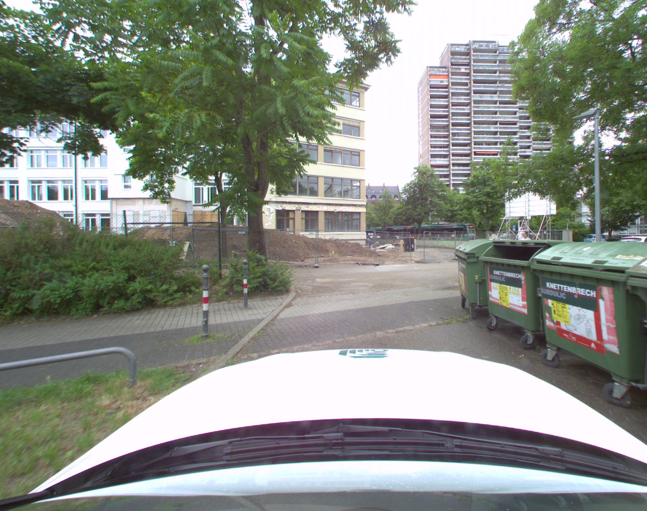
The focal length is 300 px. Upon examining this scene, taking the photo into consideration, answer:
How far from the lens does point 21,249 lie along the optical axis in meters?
6.60

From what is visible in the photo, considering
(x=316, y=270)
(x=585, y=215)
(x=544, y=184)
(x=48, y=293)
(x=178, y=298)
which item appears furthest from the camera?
(x=585, y=215)

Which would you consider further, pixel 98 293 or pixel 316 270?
pixel 316 270

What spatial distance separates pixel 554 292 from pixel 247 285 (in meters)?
5.41

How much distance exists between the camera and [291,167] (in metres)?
7.26

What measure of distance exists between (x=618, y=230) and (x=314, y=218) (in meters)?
43.3

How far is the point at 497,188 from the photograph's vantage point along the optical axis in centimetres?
1215

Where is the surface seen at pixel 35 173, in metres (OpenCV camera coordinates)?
(-35.81, -10.43, 42.33)

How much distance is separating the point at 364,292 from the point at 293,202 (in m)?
28.2

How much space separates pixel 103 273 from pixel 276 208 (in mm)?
28354

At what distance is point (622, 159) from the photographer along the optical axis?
1085 centimetres

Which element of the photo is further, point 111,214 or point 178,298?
point 111,214

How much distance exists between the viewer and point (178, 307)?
7125 millimetres

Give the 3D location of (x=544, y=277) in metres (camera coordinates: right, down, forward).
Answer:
(2.60, 0.26, 3.28)

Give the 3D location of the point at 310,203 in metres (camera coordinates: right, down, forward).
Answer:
(-1.30, -6.21, 36.21)

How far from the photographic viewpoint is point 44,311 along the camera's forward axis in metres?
6.64

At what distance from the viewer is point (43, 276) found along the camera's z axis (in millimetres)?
6475

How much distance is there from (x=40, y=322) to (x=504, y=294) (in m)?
8.08

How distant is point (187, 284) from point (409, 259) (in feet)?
54.5

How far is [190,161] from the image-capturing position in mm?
6824

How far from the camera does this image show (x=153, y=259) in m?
7.52

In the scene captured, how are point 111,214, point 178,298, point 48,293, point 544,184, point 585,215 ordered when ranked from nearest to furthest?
point 48,293, point 178,298, point 544,184, point 111,214, point 585,215

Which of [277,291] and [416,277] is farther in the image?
[416,277]
